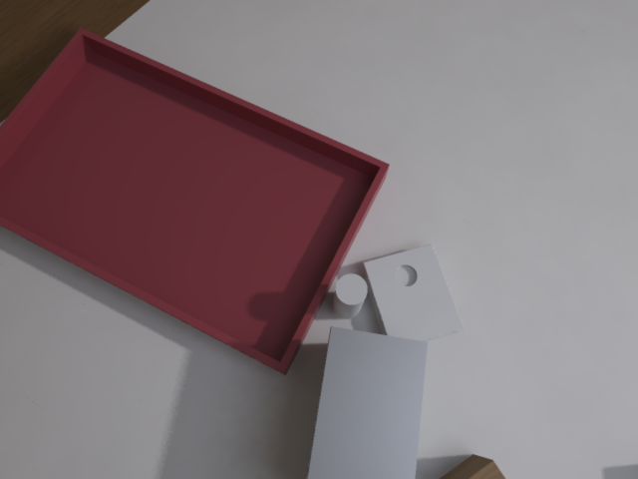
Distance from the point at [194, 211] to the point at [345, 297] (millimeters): 146
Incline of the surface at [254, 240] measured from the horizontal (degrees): 0
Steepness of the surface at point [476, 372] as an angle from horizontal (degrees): 0
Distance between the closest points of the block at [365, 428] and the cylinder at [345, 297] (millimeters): 19
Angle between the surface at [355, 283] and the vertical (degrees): 90
